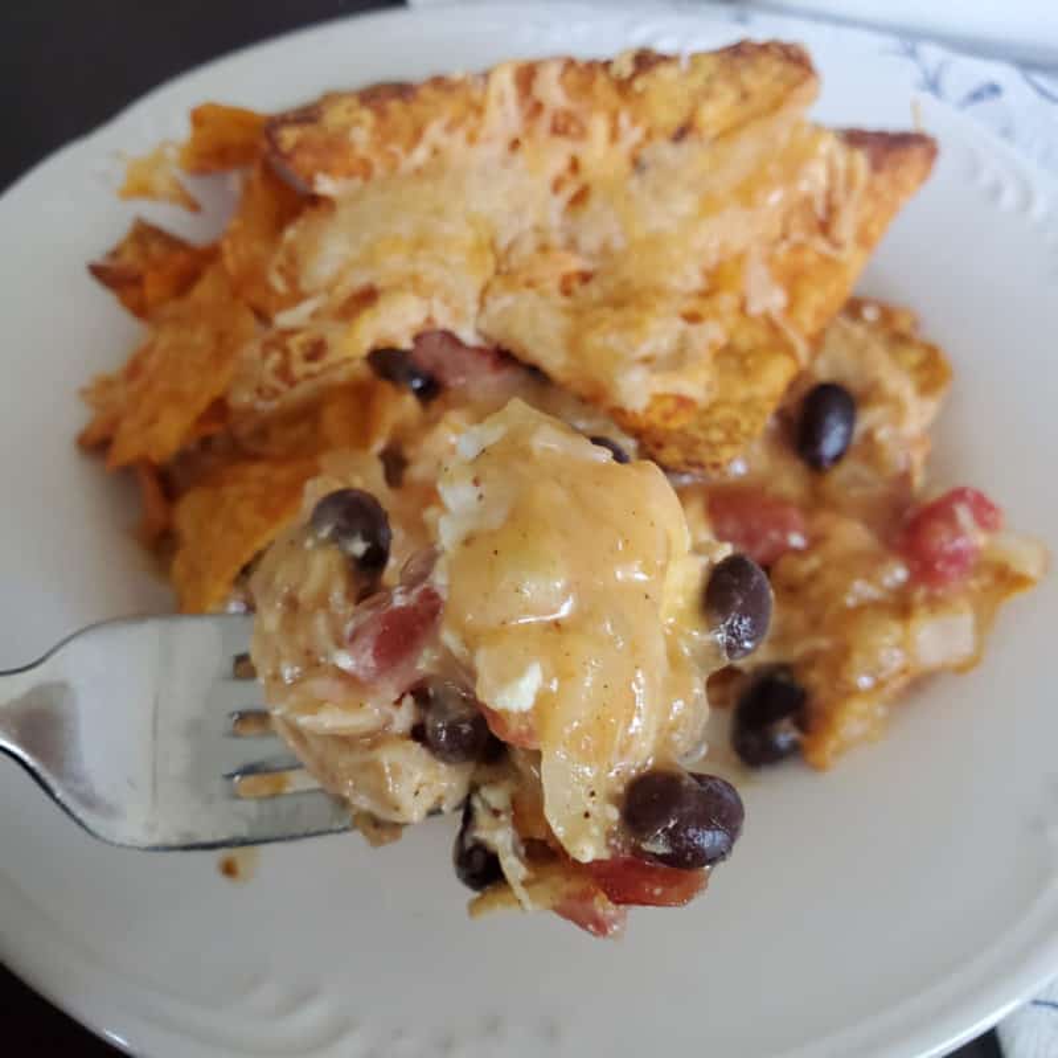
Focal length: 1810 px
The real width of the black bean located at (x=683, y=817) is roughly 9mm.
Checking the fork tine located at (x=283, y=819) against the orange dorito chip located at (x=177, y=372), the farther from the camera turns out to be the orange dorito chip.
